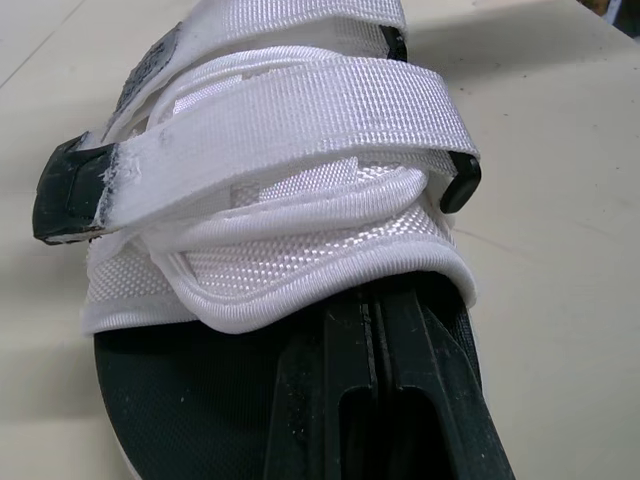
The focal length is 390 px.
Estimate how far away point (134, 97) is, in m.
0.11
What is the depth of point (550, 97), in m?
0.18
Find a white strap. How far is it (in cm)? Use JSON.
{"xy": [298, 117], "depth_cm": 7.4}
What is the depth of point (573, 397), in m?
0.09
